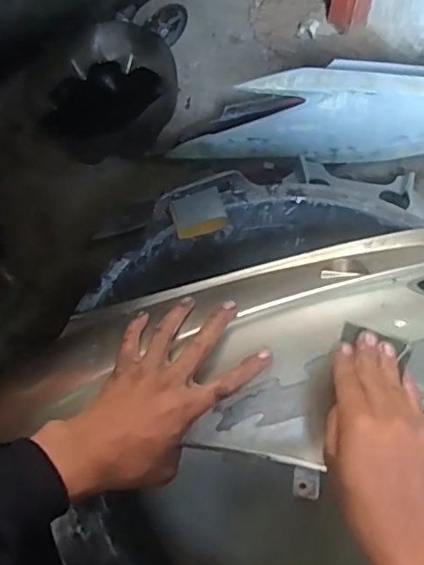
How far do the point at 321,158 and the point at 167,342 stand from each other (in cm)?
52.1

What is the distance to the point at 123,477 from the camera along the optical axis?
418 millimetres

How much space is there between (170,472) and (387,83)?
626mm

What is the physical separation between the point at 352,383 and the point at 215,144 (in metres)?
0.525

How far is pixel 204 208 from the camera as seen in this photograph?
1.914ft

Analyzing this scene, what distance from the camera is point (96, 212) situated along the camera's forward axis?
864 mm

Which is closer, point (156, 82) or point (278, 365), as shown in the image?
point (278, 365)

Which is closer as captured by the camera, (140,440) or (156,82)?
(140,440)

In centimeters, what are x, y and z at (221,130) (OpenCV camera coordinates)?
(1.4, -24.8, 86.3)

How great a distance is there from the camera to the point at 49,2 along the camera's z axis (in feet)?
2.575

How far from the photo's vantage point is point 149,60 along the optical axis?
3.117 ft

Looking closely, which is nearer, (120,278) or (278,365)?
(278,365)

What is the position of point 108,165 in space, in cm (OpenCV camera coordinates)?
(-17.3, -19.8, 89.0)

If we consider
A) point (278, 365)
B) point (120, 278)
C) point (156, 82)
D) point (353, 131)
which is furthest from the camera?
point (156, 82)

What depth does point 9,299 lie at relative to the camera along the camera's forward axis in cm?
83.0

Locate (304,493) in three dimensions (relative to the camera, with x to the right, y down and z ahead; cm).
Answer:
(7.0, 15.9, 46.9)

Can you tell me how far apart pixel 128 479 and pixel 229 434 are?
0.091 metres

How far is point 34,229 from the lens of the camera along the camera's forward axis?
34.44 inches

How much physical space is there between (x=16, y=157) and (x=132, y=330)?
0.555 meters

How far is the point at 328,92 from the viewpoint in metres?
0.784

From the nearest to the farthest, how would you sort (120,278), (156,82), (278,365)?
(278,365), (120,278), (156,82)

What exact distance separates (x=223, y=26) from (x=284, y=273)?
68.9cm

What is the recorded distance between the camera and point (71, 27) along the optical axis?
2.789ft
